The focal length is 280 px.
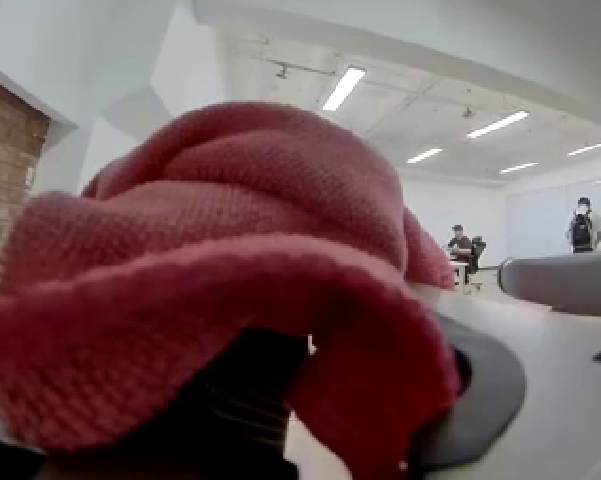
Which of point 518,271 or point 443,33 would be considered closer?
point 518,271

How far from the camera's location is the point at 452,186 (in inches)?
207.26

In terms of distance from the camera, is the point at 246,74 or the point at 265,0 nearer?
the point at 265,0

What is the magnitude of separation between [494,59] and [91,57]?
194.5cm

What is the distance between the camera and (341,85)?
2894mm

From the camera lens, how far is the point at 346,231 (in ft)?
0.242

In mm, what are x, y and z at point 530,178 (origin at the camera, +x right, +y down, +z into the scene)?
(4814, -952, 4885)

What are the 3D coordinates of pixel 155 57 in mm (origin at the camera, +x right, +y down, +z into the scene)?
(-539, -600, 815)

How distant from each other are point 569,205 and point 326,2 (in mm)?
5967

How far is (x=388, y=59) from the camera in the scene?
1.258 m

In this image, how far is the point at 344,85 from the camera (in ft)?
9.441

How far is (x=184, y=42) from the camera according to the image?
1.000 metres

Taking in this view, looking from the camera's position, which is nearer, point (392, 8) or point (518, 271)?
point (518, 271)

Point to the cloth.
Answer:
(231, 265)

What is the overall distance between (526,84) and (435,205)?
4.166 metres

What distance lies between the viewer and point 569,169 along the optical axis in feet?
13.596

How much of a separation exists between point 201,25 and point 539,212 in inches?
254.11

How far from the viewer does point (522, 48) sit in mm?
1209
